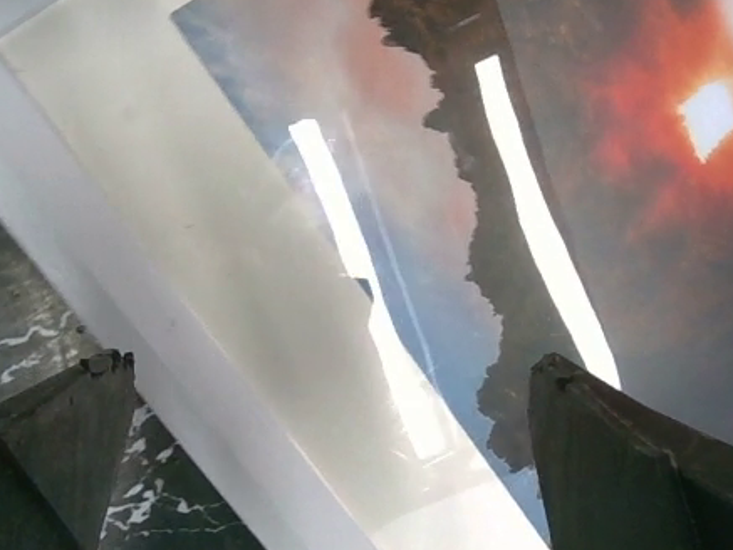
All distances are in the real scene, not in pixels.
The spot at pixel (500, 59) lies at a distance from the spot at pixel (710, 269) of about 4in.
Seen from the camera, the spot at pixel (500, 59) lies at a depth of 9in.
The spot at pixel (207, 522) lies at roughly 9in from the camera.
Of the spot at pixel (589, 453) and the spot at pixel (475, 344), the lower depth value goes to the spot at pixel (589, 453).
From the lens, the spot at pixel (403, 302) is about 9in away.
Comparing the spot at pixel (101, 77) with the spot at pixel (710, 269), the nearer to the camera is the spot at pixel (101, 77).
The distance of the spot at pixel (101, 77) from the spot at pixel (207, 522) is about 6in.
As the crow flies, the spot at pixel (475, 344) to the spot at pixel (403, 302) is 1in.
